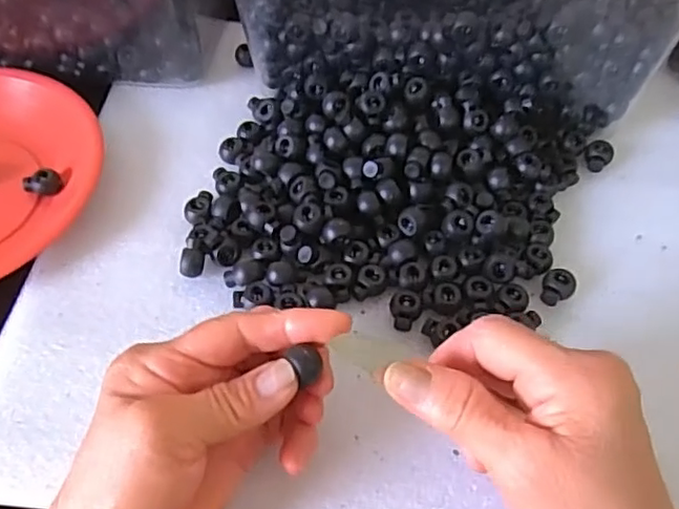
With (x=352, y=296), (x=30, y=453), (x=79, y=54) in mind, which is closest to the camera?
(x=30, y=453)

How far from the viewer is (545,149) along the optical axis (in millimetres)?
414

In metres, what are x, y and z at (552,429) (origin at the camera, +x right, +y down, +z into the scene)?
(0.076, 0.063, 0.228)

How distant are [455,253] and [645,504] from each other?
0.176m

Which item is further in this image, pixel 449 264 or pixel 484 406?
pixel 449 264

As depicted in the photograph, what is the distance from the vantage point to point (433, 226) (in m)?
0.374

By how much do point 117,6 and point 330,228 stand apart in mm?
235

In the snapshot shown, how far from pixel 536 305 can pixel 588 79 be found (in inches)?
5.93

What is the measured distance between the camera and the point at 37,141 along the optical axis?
41.5cm

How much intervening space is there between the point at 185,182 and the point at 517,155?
0.211m

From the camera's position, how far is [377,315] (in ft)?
1.153

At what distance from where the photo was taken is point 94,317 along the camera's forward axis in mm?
349

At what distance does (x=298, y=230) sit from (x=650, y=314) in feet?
0.675

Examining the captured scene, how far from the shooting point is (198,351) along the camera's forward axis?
26.9 cm

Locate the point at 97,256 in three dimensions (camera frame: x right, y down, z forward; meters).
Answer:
(-0.143, 0.001, 0.373)

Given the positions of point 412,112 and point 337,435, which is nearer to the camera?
point 337,435

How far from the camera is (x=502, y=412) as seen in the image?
0.780 ft

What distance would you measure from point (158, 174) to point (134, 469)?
0.744ft

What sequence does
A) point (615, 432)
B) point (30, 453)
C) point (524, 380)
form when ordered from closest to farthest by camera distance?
point (615, 432) → point (524, 380) → point (30, 453)

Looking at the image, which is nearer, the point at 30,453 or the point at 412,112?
the point at 30,453

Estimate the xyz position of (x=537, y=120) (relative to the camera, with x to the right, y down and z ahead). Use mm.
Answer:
(132, -89, 423)

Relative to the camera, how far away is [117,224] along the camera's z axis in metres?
0.388

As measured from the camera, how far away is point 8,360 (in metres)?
0.330
